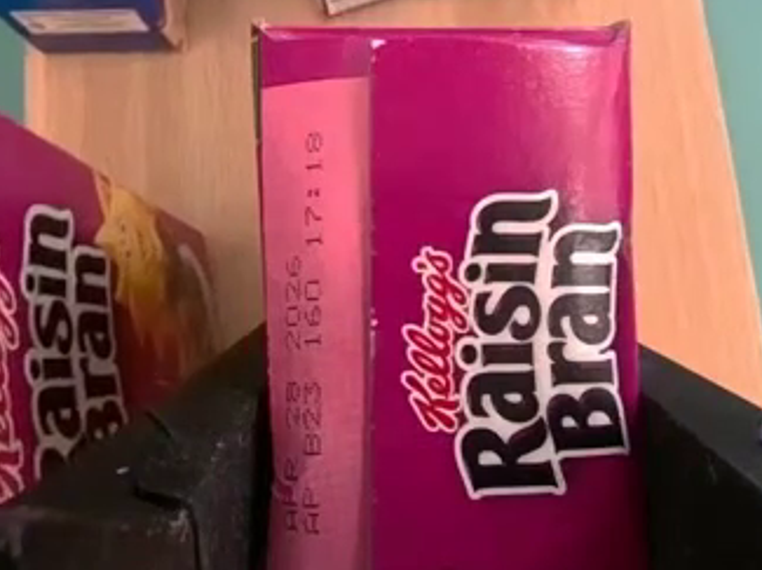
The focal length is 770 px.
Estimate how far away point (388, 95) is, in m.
0.080
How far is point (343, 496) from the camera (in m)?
0.080
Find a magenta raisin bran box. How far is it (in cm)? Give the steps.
Pixel: (460, 540)
Edges: (271, 343), (635, 338)
Size in the image = sqrt((635 - 271)^2 + (343 - 338)^2) = 364 px
Physical size ≈ 3.8 cm
Distance from the camera = focal length * physical size / size in the image = 770 * 3.8 / 364 = 8.0 cm
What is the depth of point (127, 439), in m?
0.070
